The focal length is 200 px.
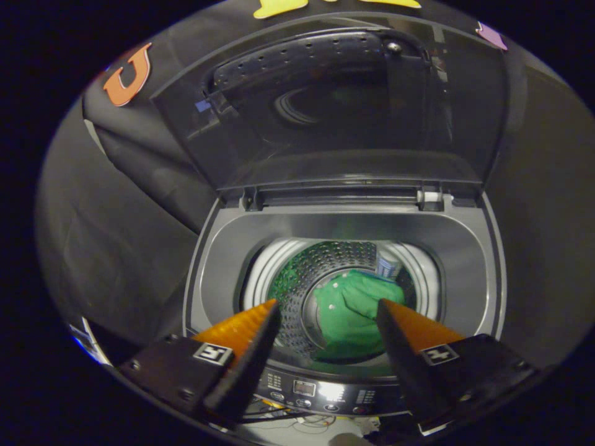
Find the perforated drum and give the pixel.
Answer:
(303, 272)

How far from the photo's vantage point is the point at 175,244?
87.0 cm

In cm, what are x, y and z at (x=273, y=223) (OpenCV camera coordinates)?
(-2.9, 0.0, 23.5)

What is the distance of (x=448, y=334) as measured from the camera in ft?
0.213

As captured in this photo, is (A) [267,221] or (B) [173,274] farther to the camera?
(B) [173,274]

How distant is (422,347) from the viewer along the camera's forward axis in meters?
0.061

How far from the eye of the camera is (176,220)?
860mm

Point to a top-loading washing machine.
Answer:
(463, 248)

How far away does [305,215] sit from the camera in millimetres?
212

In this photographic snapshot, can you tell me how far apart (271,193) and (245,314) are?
165 mm

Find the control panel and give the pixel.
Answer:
[327, 390]

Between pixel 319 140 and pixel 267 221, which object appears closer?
pixel 319 140

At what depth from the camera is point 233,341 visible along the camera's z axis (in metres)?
0.087

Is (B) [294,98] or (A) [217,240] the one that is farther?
(A) [217,240]

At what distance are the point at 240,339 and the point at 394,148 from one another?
227 millimetres

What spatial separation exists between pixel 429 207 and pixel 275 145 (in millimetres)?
185

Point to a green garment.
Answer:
[352,310]

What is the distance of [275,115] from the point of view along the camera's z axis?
0.180 meters

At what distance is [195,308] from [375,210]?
245 mm

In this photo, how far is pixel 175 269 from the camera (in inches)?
33.96

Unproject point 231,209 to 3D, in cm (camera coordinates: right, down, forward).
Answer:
(-8.6, -1.9, 24.8)

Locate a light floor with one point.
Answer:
(308, 424)
